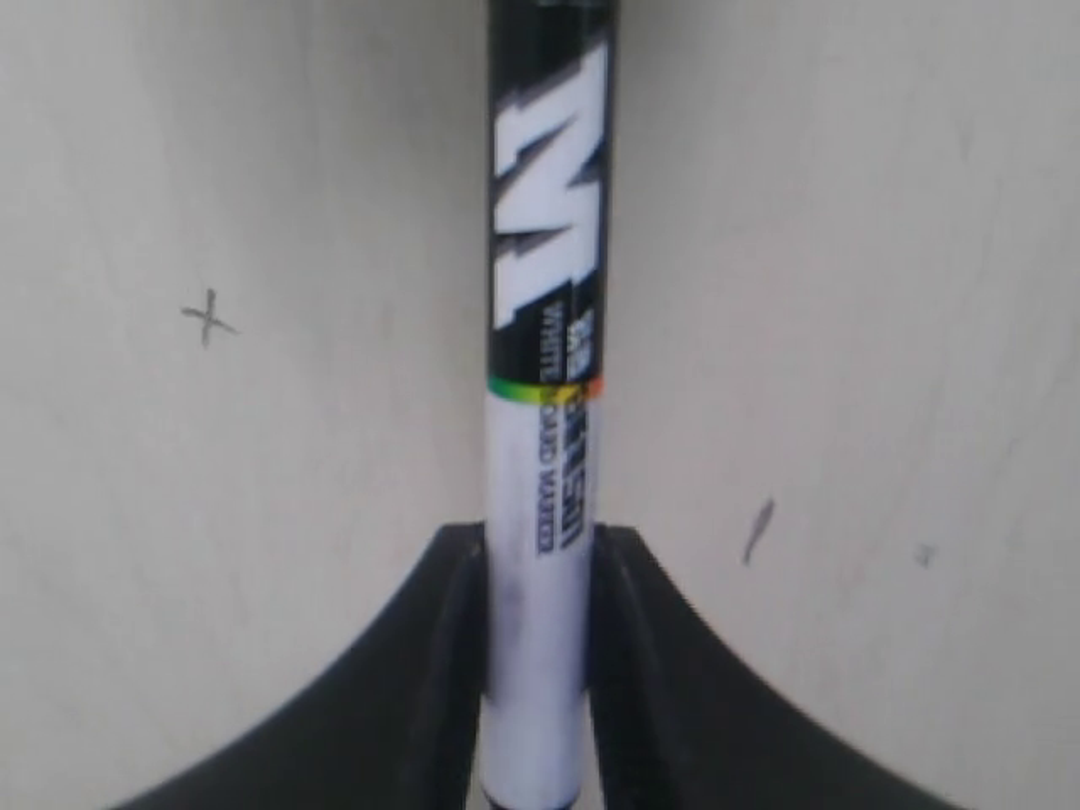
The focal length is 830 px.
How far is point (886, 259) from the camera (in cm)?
13.9
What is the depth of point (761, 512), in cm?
15.5
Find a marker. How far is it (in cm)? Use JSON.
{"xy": [552, 46], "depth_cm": 8.0}
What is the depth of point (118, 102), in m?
0.13
